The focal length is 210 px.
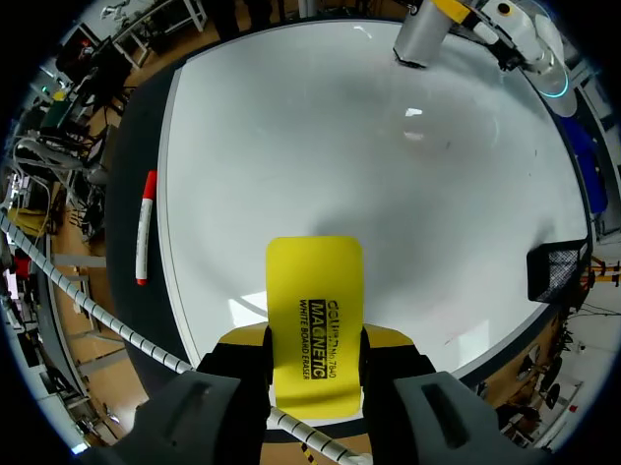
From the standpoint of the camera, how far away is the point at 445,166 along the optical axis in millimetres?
183

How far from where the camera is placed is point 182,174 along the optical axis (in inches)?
7.89

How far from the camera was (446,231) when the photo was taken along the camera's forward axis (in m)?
0.175

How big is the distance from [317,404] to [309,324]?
4.8cm

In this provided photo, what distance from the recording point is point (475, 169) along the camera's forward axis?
0.180 meters

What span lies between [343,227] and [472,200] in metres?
0.154

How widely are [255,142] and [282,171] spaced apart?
49mm

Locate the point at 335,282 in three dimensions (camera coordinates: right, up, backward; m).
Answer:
(0.012, -0.024, -0.097)

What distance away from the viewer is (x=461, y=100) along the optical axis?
193 millimetres

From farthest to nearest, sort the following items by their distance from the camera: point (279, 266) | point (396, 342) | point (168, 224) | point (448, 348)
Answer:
point (168, 224), point (448, 348), point (279, 266), point (396, 342)

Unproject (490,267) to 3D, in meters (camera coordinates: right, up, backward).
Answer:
(0.203, -0.039, -0.166)

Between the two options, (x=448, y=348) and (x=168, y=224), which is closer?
(x=448, y=348)

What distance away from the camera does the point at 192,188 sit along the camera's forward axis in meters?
0.197

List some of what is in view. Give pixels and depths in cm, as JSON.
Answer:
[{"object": "whiteboard", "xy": [291, 144], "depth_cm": 19.5}, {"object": "eraser", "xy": [314, 316], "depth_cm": 9.2}]

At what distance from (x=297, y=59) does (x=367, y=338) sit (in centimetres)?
32.0

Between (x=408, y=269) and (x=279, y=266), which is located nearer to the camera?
(x=279, y=266)

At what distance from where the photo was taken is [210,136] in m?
0.204

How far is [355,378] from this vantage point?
0.273ft
